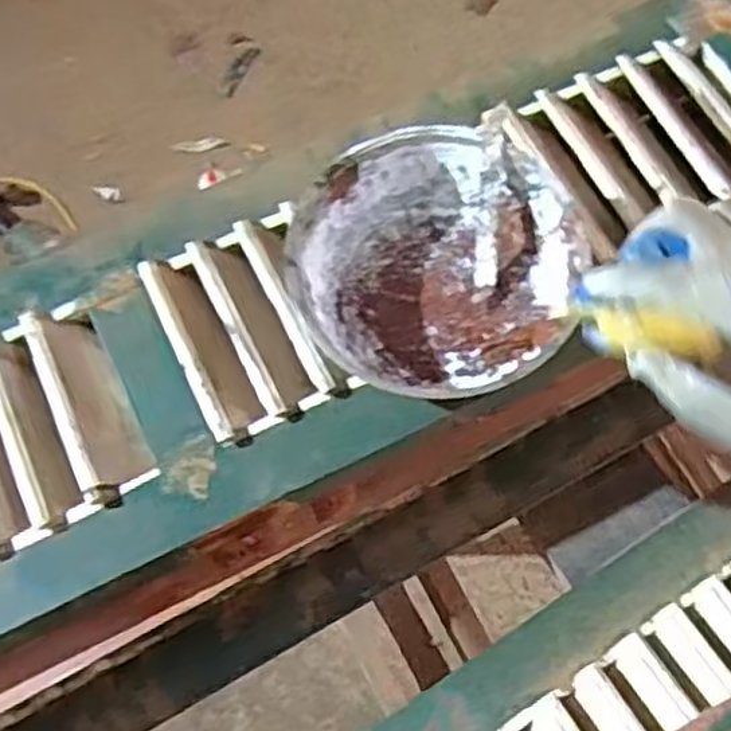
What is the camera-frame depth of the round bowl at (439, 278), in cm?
66.2
